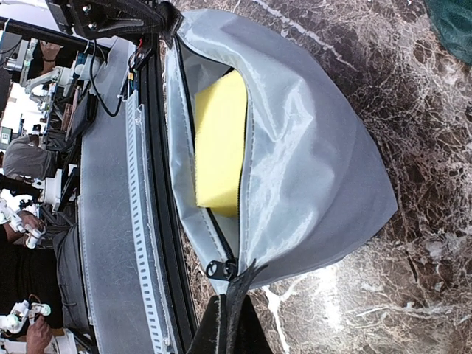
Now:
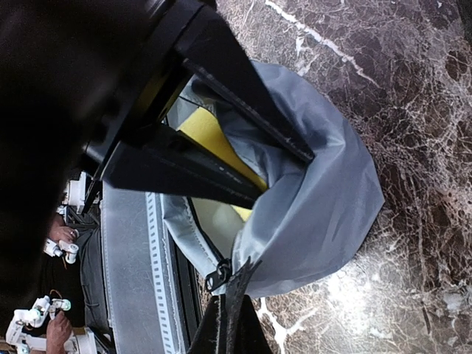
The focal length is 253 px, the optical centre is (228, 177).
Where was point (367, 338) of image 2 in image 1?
[359, 293]
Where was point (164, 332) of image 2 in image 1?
[150, 320]
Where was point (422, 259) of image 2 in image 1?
[403, 213]
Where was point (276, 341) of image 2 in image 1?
[270, 309]
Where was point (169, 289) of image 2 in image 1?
[155, 274]
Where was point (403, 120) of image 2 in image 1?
[378, 96]
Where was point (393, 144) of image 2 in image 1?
[369, 116]
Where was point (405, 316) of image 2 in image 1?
[393, 267]
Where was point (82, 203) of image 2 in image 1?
[58, 201]
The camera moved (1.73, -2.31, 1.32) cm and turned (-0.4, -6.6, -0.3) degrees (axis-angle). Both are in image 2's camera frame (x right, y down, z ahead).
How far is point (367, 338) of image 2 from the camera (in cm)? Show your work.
Same point in image 1: (359, 293)
Lens distortion: too large to triangulate
Estimated depth ≈ 12.1 cm
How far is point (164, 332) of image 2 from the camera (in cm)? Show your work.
Same point in image 1: (150, 320)
Lens distortion: too large to triangulate
Estimated depth ≈ 32.2 cm
